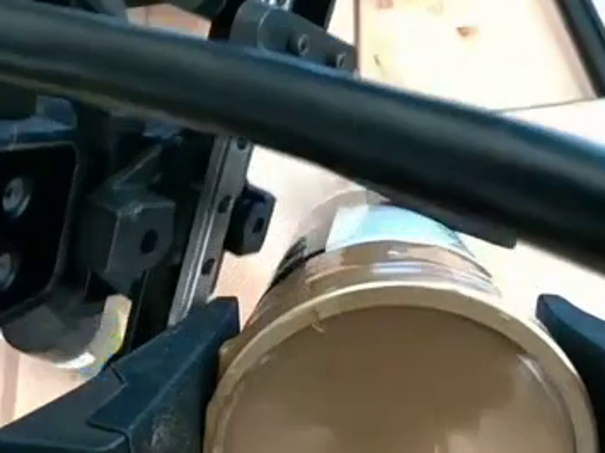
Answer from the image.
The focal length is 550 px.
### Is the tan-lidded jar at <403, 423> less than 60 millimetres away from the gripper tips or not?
yes

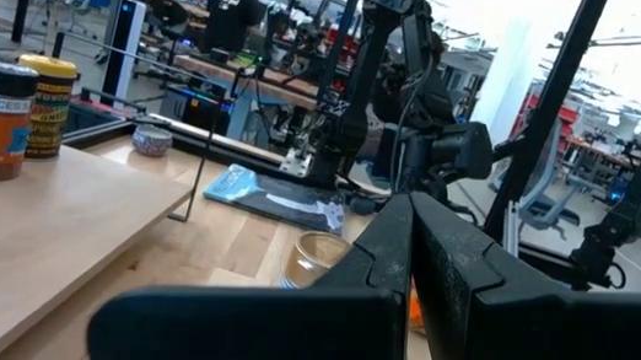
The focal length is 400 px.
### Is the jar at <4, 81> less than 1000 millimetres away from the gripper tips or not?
yes

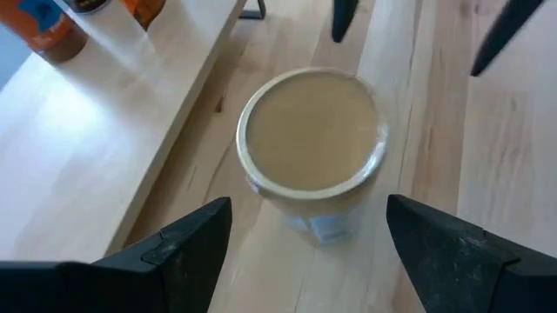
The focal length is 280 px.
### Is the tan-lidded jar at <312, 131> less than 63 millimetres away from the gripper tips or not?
yes

